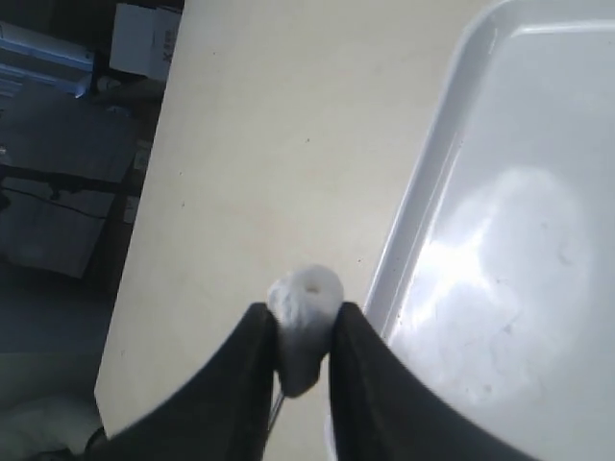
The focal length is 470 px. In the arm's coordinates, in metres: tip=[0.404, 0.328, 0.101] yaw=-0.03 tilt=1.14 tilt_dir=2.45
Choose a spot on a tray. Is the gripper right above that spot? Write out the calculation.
Tray: at (492, 298)
Going straight down, the gripper lands at: (563, 337)
Offset right in the image ≈ -0.029 m
Offset up in the image ≈ 0.016 m
Image right, in the arm's axes = (cos(yaw), sin(yaw)) = (cos(-0.03), sin(-0.03)) = (1.000, -0.030)
Image up, in the arm's axes = (-sin(yaw), cos(yaw)) = (0.030, 1.000)
Move = offset right * image right + offset up * image up = -0.029 * (1.000, -0.030) + 0.016 * (0.030, 1.000) = (-0.029, 0.017) m
Goal = tip + move = (0.404, 0.328) + (-0.029, 0.017) = (0.375, 0.345) m
Length of the move = sqrt((-0.029)^2 + 0.017^2) = 0.034 m
Lined up (within 0.02 m)? 0.034 >= 0.02, so no
